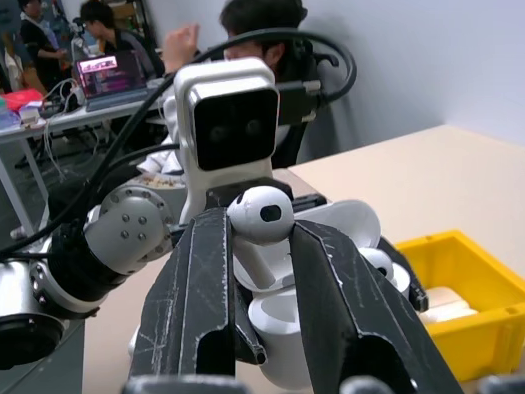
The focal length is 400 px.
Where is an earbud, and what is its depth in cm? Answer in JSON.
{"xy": [262, 219], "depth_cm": 9.7}
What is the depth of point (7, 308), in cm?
27.3
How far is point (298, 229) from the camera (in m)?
0.094
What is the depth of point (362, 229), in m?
0.138
